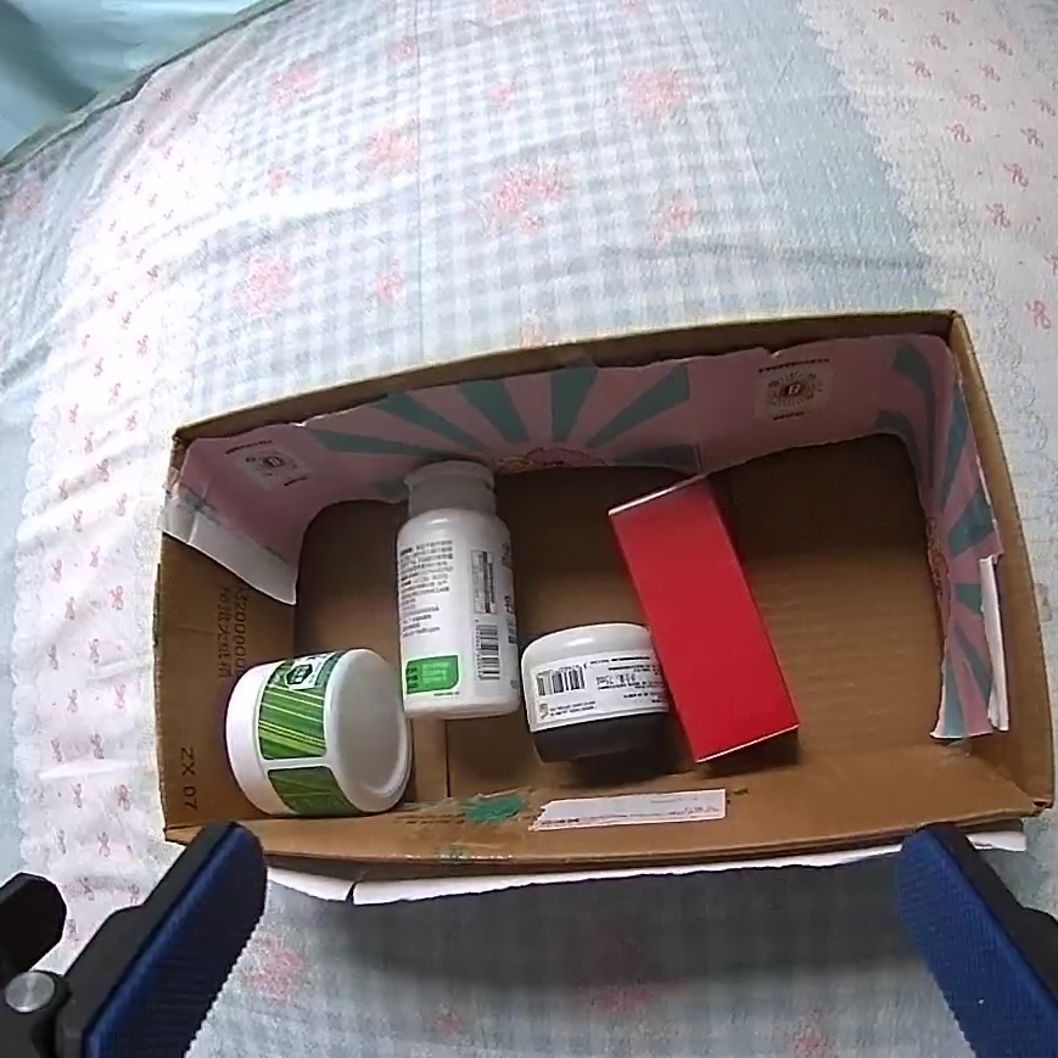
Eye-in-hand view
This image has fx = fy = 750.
How wide is the red carton where the fingers would close on it (cm)?
Maybe 4.1 centimetres.
Length of the red carton (longest side) (cm)?
close to 10.3 centimetres
The green-label jar is how far from the camera (cm)?
It's 27.3 centimetres away.
how far the quilt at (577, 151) from the green-label jar at (315, 717)
Answer in cm.
~33.1 centimetres
Depth reading at the quilt (cm)?
I'd say 36.4 centimetres.
i need the depth for the red carton
Answer in cm.
27.6 centimetres from the camera.
